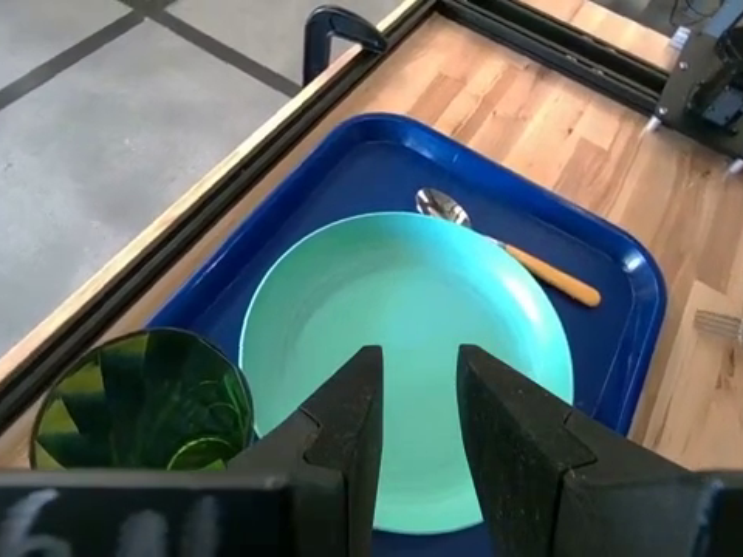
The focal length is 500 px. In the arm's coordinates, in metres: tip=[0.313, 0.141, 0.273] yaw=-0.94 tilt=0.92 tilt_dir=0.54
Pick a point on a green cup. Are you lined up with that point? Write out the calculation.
Green cup: at (147, 409)
Spot straight below the gripper: (349, 526)
Gap right in the picture ≈ -0.119 m
Gap up in the picture ≈ 0.046 m
Picture right, in the arm's axes = (cos(yaw), sin(yaw)) = (cos(-0.94), sin(-0.94)) = (0.590, -0.808)
Picture up, in the arm's axes = (-sin(yaw), cos(yaw)) = (0.808, 0.590)
Move = gap right * picture right + gap up * picture up = -0.119 * (0.590, -0.808) + 0.046 * (0.808, 0.590) = (-0.033, 0.123) m
New position = tip + move = (0.313, 0.141) + (-0.033, 0.123) = (0.280, 0.264) m
Length of the move = sqrt((-0.033)^2 + 0.123^2) = 0.127 m
Lined up (within 0.02 m)? 0.127 >= 0.02, so no
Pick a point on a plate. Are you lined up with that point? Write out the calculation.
Plate: at (395, 280)
Spot straight below the gripper: (349, 526)
Gap right in the picture ≈ 0.032 m
Gap up in the picture ≈ 0.195 m
Picture right, in the arm's axes = (cos(yaw), sin(yaw)) = (cos(-0.94), sin(-0.94)) = (0.590, -0.808)
Picture up, in the arm's axes = (-sin(yaw), cos(yaw)) = (0.808, 0.590)
Move = gap right * picture right + gap up * picture up = 0.032 * (0.590, -0.808) + 0.195 * (0.808, 0.590) = (0.176, 0.089) m
New position = tip + move = (0.313, 0.141) + (0.176, 0.089) = (0.489, 0.230) m
Length of the move = sqrt(0.176^2 + 0.089^2) = 0.197 m
Lined up (within 0.02 m)? 0.197 >= 0.02, so no
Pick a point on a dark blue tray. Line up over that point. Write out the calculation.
Dark blue tray: at (384, 157)
Spot straight below the gripper: (349, 526)
Gap right in the picture ≈ 0.024 m
Gap up in the picture ≈ 0.349 m
Picture right, in the arm's axes = (cos(yaw), sin(yaw)) = (cos(-0.94), sin(-0.94)) = (0.590, -0.808)
Picture up, in the arm's axes = (-sin(yaw), cos(yaw)) = (0.808, 0.590)
Move = gap right * picture right + gap up * picture up = 0.024 * (0.590, -0.808) + 0.349 * (0.808, 0.590) = (0.296, 0.187) m
New position = tip + move = (0.313, 0.141) + (0.296, 0.187) = (0.609, 0.328) m
Length of the move = sqrt(0.296^2 + 0.187^2) = 0.350 m
Lined up before the move (within 0.02 m)? 0.350 >= 0.02, so no
